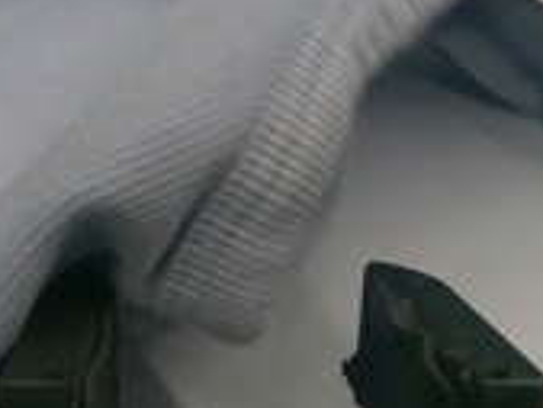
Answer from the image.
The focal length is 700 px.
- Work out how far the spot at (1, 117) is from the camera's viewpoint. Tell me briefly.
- The distance between the lens and the spot at (1, 117) is 16.2 centimeters.
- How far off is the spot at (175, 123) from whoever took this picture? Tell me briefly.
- The spot at (175, 123) lies at roughly 8.2 centimeters from the camera.
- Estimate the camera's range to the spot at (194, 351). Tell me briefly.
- The depth of the spot at (194, 351) is 14.0 centimeters.
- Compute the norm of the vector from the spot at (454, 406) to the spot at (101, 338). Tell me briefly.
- distance from the spot at (454, 406) to the spot at (101, 338) is roughly 3.9 centimeters
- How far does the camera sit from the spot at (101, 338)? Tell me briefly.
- From the viewpoint of this photo, the spot at (101, 338) is 7.8 centimeters away.
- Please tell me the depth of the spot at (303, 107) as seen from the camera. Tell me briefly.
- The z-distance from the camera to the spot at (303, 107) is 8.6 centimeters.
